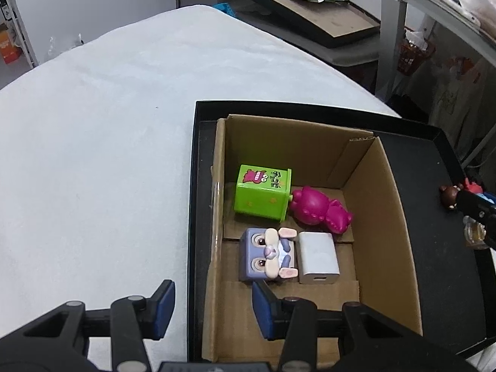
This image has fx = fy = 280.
To get to the purple bunny cube located at 265,257, must the cardboard box located at 403,240 move right or left in the picture?
left
Which way along the image's horizontal axis does the cardboard box located at 403,240 need to go to meet the white charger? Reply with left or right.
left
Ignoring horizontal offset, is the green cube located at 261,196 down or up from the white charger in the frame?
up
Is a gripper opening of 0.067 meters wide enough to fit around the green cube located at 261,196?
Yep.
Measured against the magenta toy, does the cardboard box located at 403,240 sit left or right in the frame?
right
Taking the green cube located at 261,196 as the fixed target, in which direction, right or left, must the cardboard box located at 403,240 travel within the frame?
left
Say whether the purple bunny cube located at 265,257 appears up or down from the green cube located at 261,196 in the image.
down
